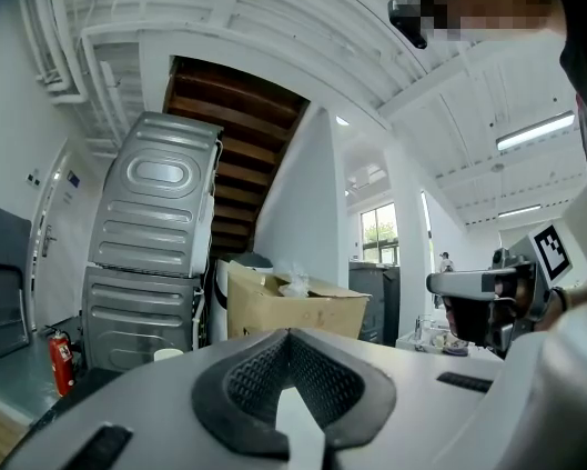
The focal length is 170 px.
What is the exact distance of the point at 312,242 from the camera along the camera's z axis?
4.237 ft

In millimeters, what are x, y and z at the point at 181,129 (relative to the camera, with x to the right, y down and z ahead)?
(-582, -577, 714)

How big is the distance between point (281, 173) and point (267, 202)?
1.496ft

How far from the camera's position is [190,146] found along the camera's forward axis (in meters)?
0.732

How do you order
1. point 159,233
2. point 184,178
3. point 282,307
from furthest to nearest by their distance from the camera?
point 184,178
point 159,233
point 282,307

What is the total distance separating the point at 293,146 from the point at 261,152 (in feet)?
1.204

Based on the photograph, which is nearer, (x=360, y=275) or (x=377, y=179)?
(x=360, y=275)

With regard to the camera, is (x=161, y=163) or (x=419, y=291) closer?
(x=161, y=163)

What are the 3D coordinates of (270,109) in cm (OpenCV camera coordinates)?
(-20.5, -120.3, 140.7)

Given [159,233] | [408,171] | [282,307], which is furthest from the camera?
[408,171]

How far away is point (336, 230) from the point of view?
42.86 inches

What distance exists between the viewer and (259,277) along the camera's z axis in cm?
104.5

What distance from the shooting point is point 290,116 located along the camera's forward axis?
4.885 ft

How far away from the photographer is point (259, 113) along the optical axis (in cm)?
144.6

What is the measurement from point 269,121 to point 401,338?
2.178m

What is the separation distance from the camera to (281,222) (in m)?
1.829

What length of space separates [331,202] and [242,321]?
0.947m

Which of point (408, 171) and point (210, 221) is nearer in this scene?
point (210, 221)

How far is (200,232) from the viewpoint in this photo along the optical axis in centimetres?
73.0

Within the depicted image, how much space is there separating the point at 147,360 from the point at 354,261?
140.8cm

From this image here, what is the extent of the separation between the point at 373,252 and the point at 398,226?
14.353 ft

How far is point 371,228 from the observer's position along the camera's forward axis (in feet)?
18.848

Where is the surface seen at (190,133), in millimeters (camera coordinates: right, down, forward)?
(-536, -551, 737)
